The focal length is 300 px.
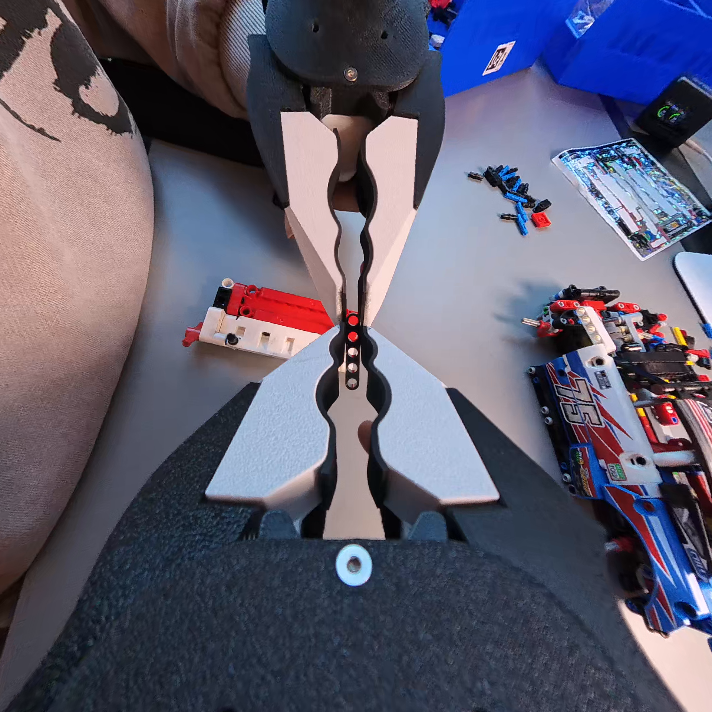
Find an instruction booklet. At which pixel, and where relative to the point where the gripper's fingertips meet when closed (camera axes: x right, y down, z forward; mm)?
(632,196), offset (341, -182, 216)

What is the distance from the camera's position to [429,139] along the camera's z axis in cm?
14.3

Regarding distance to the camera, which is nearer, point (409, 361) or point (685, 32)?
point (409, 361)

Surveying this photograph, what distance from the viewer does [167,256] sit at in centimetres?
21.1

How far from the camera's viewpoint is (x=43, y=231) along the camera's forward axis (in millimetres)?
138

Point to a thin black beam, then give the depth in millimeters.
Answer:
(352,366), 145 millimeters

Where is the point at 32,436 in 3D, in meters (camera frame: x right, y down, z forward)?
(-0.141, 0.035, 0.130)

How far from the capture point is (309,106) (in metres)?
0.145

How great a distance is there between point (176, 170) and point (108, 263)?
0.395ft

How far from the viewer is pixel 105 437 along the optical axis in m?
0.164

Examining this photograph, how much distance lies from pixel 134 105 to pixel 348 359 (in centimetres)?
27.8

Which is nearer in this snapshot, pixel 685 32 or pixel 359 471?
pixel 359 471

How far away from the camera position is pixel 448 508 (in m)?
0.062

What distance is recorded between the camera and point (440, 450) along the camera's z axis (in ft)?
0.244

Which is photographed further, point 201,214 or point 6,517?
point 201,214

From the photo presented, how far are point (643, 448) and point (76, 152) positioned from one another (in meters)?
0.360

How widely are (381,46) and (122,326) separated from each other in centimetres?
19.6

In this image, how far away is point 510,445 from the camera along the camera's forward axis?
76 millimetres

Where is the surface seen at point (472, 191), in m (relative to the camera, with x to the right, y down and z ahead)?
(0.122, -0.172, 0.313)
